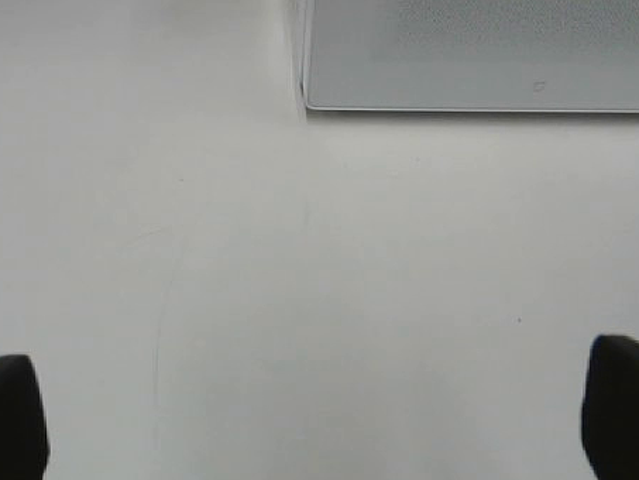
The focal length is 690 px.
Need depth of the point at <99, 168> from the camera. Answer in cm. Number only.
Answer: 50.5
From this vantage point, how far off is the point at <67, 308> (cm)? Number only.
Answer: 42.2
Under 6 centimetres from the camera, the point at <611, 431>?
Answer: nope
Using depth, how far is the point at <148, 360> from the point at <576, 24> (cm)? Number only.
Answer: 37.6
Let me know whether the point at <148, 360> is farther from the camera than 60 centimetres.
Answer: nope
What is the depth value of the point at <576, 24> (cm)? Number only.
Answer: 50.5
